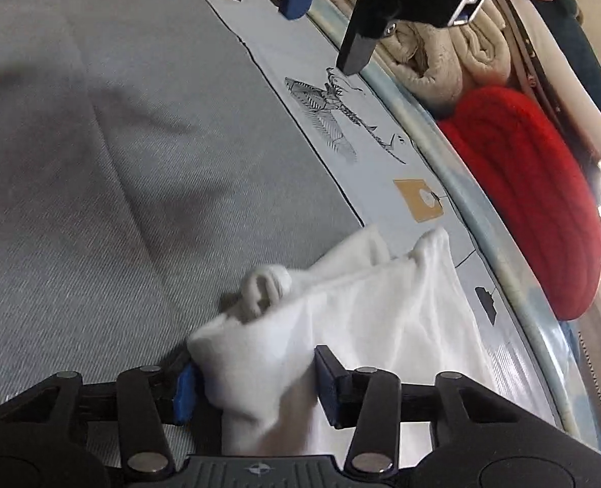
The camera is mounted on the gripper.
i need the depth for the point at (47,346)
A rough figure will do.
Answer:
5 inches
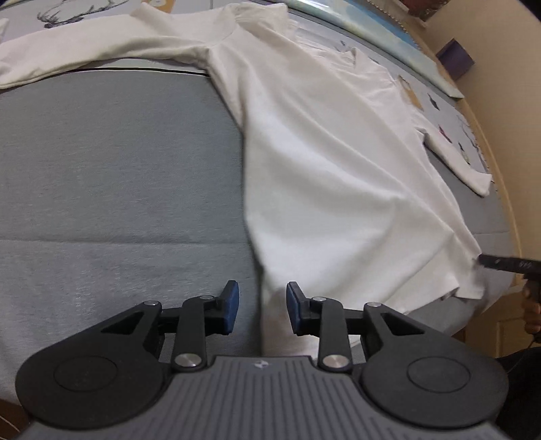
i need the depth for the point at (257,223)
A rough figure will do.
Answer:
8 inches
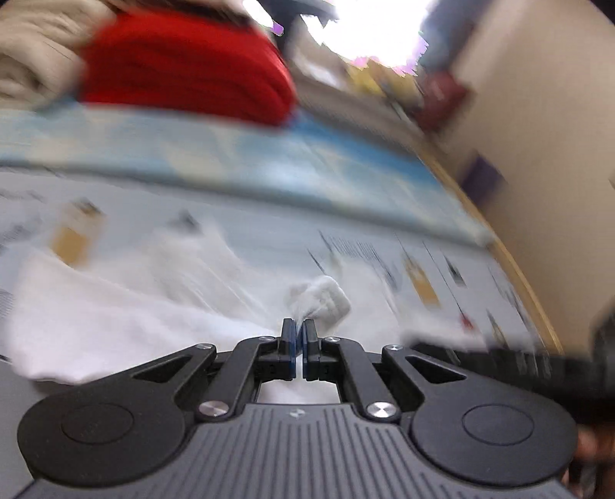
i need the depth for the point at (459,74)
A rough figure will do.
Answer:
48 inches
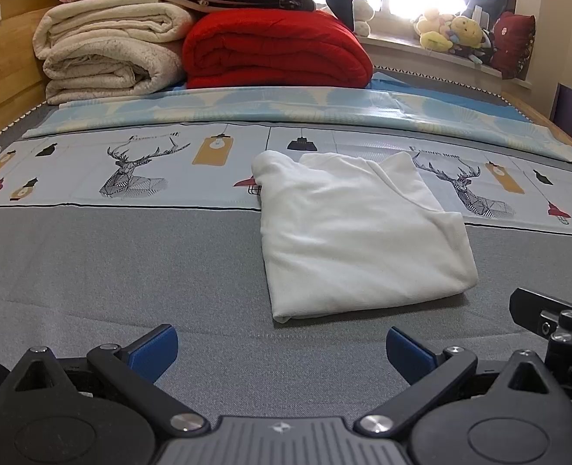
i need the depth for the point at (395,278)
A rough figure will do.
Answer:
13 inches
